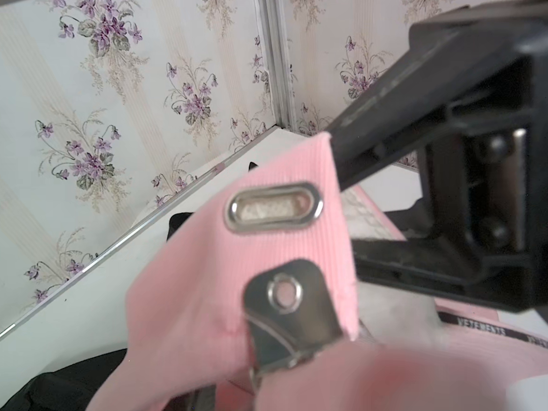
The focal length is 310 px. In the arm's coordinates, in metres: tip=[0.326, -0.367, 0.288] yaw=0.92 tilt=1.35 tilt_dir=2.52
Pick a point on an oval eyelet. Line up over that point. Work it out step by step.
Oval eyelet: at (273, 208)
Where the gripper would land: (294, 371)
Error right in the picture ≈ 0.001 m
Error up in the picture ≈ 0.012 m
Picture right, in the arm's axes = (cos(yaw), sin(yaw)) = (cos(0.92), sin(0.92)) = (0.606, 0.796)
Picture up, in the arm's axes = (-sin(yaw), cos(yaw)) = (-0.796, 0.606)
Move = error right × picture right + error up × picture up = 0.001 × (0.606, 0.796) + 0.012 × (-0.796, 0.606) = (-0.009, 0.008) m
New position = tip + move = (0.326, -0.367) + (-0.009, 0.008) = (0.317, -0.359) m
Length of the move = √((-0.009)² + 0.008²) = 0.012 m
Lined up before moving (within 0.02 m)? 0.012 < 0.02, so yes
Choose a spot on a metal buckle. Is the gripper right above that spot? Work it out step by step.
Metal buckle: at (291, 306)
Where the gripper would land: (294, 371)
Error right in the picture ≈ 0.004 m
Error up in the picture ≈ -0.007 m, after correcting for the viewing angle (in raw pixels, the point is above the landing spot)
Picture right, in the arm's axes = (cos(yaw), sin(yaw)) = (cos(0.92), sin(0.92)) = (0.606, 0.796)
Picture up, in the arm's axes = (-sin(yaw), cos(yaw)) = (-0.796, 0.606)
Move = error right × picture right + error up × picture up = 0.004 × (0.606, 0.796) + (-0.007) × (-0.796, 0.606) = (0.008, -0.001) m
New position = tip + move = (0.326, -0.367) + (0.008, -0.001) = (0.334, -0.368) m
Length of the move = √(0.008² + (-0.001)²) = 0.008 m
Lined up (within 0.02 m)? 0.008 < 0.02, so yes
